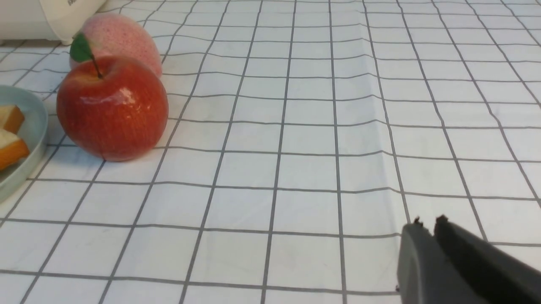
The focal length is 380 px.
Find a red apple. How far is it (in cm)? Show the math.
Pixel: (111, 99)
Edges: (84, 150), (142, 63)
Size in the image = sqrt((142 - 84)^2 + (150 - 63)^2) = 105 px
Actual size ≈ 7.9 cm
Distance from the camera = focal length * actual size / size in the image = 380 * 7.9 / 105 = 28.6 cm
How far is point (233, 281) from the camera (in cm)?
23.5
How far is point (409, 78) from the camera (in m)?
0.388
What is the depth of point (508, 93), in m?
0.364
